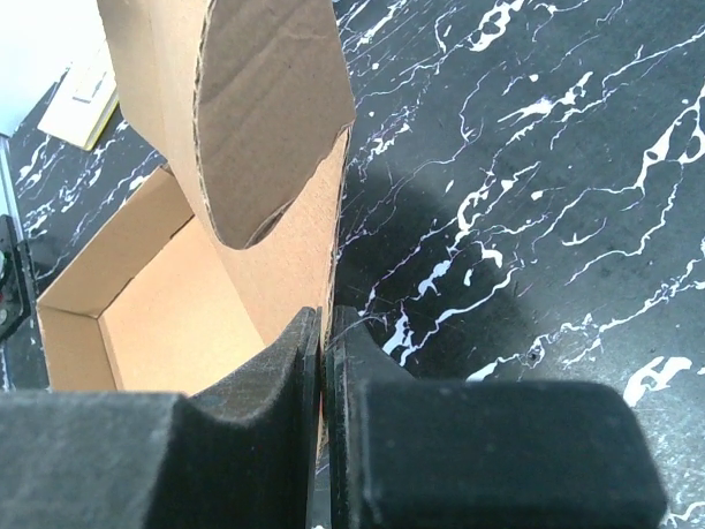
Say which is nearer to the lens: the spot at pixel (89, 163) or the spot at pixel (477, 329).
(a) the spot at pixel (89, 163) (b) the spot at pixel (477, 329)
b
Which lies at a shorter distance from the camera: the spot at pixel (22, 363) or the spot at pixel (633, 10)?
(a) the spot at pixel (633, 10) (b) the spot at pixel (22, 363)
a
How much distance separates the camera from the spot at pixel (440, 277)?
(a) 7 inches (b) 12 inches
b
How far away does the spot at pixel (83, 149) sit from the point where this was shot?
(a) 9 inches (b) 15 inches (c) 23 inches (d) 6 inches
c
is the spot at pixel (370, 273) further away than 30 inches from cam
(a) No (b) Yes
a
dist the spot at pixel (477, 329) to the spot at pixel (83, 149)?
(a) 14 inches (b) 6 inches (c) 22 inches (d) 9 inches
c
